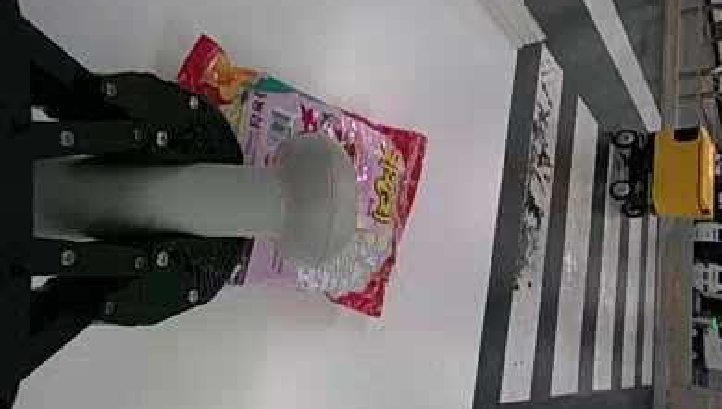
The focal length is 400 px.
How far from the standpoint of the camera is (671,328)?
542.1 centimetres

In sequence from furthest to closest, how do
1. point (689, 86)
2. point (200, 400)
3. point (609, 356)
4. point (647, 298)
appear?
point (689, 86) > point (647, 298) > point (609, 356) > point (200, 400)

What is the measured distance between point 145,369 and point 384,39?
37.1cm

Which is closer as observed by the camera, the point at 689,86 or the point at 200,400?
the point at 200,400

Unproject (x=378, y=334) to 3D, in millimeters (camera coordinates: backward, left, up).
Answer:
(-424, -19, -136)

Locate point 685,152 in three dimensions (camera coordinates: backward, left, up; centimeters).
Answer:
(-337.1, -280.2, 44.8)

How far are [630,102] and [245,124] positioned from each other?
204.37 inches

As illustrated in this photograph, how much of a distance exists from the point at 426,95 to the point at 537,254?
2340 millimetres

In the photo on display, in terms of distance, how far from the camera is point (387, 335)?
1.426 ft

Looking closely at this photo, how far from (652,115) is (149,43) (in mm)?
6371

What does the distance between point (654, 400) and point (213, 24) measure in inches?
254.14

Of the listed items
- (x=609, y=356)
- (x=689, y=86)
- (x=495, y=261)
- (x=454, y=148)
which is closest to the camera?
(x=454, y=148)

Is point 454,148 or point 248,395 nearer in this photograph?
point 248,395

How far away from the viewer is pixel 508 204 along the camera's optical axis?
7.383 ft

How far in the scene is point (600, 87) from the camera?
3.551 meters

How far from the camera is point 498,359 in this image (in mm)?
2170

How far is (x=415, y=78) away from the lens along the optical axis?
46.9 cm

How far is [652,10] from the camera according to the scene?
5.235 m

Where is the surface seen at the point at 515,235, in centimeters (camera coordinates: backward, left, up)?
(-230.9, -89.5, -18.2)

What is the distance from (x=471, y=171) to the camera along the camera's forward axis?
1.826 feet

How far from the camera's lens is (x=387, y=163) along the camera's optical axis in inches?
13.68

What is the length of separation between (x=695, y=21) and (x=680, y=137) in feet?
15.663
